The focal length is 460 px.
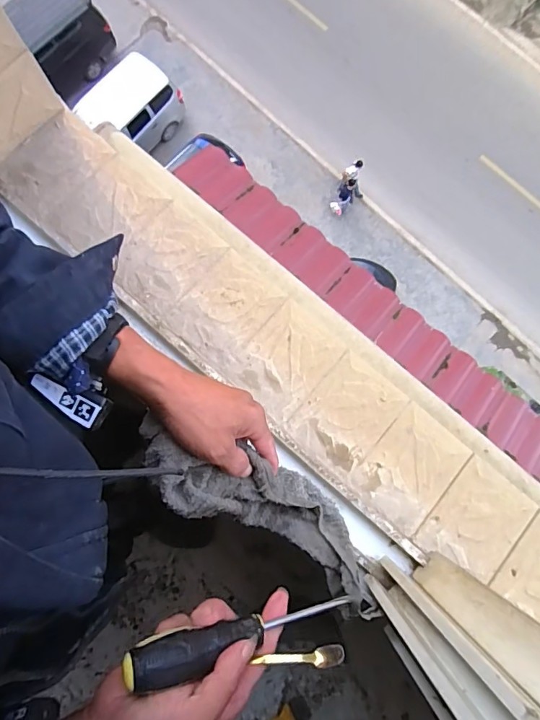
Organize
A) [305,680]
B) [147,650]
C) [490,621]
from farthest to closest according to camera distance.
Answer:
[305,680] → [490,621] → [147,650]

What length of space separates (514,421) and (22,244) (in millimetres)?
1311

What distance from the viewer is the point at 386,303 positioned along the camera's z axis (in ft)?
4.453

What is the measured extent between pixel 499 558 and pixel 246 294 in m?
0.436

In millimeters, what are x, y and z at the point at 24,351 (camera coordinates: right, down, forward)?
(-191, -6, 358)

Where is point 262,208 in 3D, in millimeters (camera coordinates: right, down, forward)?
(-23, -457, 1380)

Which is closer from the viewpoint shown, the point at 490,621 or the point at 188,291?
the point at 490,621

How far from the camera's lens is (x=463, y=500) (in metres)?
0.546

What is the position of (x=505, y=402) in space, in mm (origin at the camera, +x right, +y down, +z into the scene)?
(670, 122, 1306)

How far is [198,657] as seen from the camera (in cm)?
32.8

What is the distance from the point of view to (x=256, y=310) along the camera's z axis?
22.71 inches

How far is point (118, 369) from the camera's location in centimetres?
38.6

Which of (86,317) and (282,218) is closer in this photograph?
(86,317)

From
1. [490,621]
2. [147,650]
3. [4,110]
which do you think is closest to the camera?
[147,650]

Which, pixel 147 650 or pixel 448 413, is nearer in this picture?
pixel 147 650

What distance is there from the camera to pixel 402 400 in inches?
22.28

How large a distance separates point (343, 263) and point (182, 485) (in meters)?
1.053

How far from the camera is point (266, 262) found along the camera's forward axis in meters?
0.624

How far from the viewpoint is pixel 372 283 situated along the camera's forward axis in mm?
1363

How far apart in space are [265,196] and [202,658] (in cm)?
127.5

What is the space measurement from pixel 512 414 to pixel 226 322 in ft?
3.484

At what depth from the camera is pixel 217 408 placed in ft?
1.327

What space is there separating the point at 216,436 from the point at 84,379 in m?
0.119
